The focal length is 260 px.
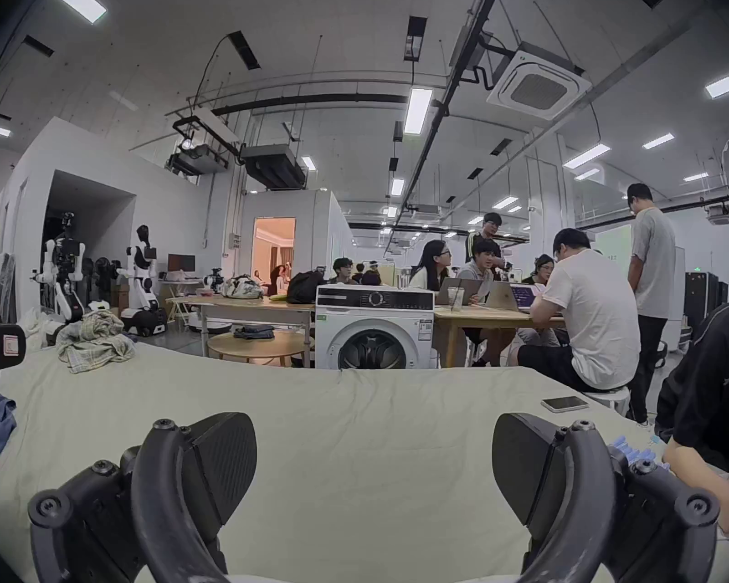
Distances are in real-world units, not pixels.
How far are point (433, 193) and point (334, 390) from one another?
8.822 meters

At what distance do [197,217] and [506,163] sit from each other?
7798mm

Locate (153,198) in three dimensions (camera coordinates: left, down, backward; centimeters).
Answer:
(418.0, -184.1, -380.2)

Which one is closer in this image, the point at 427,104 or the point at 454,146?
the point at 427,104

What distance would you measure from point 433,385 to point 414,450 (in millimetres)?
345

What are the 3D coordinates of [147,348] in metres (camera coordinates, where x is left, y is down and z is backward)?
(0.908, 0.230, -0.820)

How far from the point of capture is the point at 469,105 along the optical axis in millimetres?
4704

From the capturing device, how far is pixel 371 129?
6.256 metres

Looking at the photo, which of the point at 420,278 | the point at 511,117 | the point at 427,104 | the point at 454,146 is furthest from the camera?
the point at 454,146

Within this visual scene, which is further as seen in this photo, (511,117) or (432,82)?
(511,117)

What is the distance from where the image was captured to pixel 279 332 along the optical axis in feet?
6.623

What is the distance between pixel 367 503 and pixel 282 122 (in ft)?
24.630

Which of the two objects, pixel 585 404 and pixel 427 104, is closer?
pixel 585 404

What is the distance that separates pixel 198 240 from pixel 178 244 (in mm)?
671

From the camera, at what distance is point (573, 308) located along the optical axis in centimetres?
88.5

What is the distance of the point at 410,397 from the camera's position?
2.151 ft

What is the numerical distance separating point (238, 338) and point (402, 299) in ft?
4.201

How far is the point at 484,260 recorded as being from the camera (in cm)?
205.5

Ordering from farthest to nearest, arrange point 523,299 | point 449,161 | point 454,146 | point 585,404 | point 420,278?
point 449,161, point 454,146, point 420,278, point 523,299, point 585,404

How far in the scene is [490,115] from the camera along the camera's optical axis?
488.7cm

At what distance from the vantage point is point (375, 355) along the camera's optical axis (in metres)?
1.437

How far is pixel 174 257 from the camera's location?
13.907 ft

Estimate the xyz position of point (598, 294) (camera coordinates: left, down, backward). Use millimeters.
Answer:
(-967, 9, -782)
